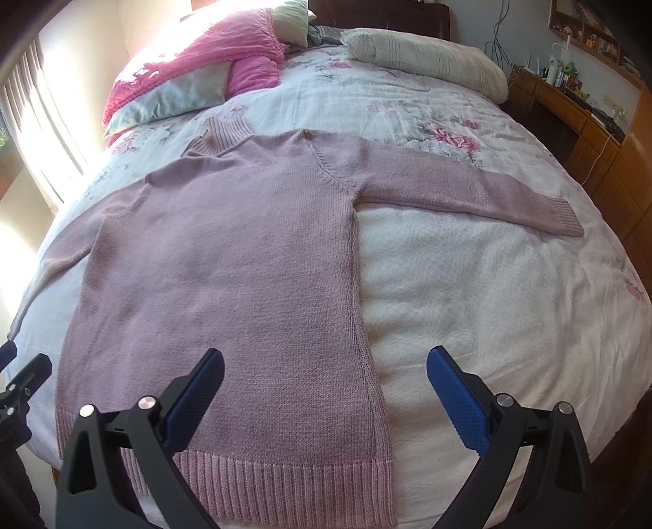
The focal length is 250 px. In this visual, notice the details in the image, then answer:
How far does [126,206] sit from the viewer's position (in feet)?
1.161

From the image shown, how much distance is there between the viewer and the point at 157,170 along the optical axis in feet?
1.287

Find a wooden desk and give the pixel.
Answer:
[586,118]

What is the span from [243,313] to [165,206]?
278 mm

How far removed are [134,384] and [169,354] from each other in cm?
6.1

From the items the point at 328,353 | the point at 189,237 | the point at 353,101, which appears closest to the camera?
the point at 328,353

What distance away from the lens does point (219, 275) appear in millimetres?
268

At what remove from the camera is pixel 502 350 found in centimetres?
20.3

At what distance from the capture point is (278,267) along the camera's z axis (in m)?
0.262

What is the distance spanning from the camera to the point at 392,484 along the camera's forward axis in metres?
0.154

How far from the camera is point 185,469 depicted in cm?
15.5

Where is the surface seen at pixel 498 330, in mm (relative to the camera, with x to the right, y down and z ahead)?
(183, 57, 215)

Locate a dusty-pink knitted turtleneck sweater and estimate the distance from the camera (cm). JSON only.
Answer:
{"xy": [227, 276], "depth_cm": 26.5}

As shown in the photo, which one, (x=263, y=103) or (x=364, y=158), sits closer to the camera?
(x=364, y=158)

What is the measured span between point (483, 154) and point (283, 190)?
0.406 meters

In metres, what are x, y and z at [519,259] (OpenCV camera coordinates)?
(0.253, -0.022, 0.254)

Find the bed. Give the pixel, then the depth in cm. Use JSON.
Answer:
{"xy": [488, 309], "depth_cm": 23.0}

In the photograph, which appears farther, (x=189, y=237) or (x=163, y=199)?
(x=163, y=199)

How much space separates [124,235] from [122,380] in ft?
0.802

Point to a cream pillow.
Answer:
(424, 60)

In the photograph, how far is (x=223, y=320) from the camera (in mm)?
237
